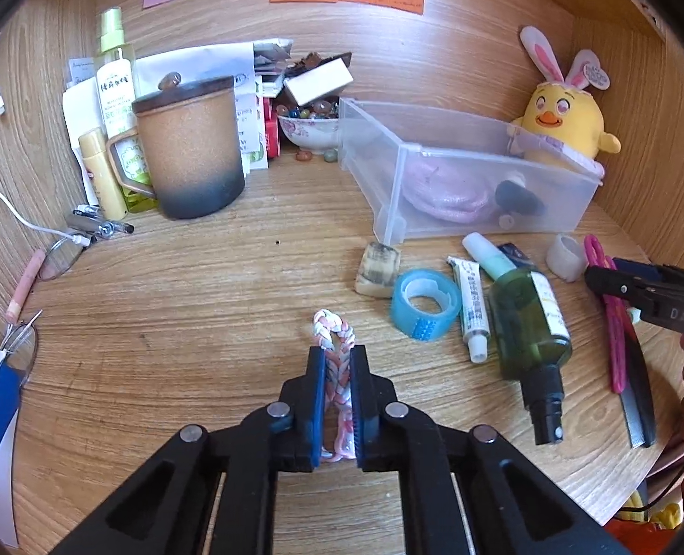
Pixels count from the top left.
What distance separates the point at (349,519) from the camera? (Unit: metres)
0.083m.
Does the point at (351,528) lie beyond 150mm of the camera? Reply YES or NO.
NO.
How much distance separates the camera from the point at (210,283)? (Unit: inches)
6.7in.
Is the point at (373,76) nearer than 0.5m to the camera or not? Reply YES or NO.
YES.
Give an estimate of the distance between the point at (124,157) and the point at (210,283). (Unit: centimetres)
16.3cm.
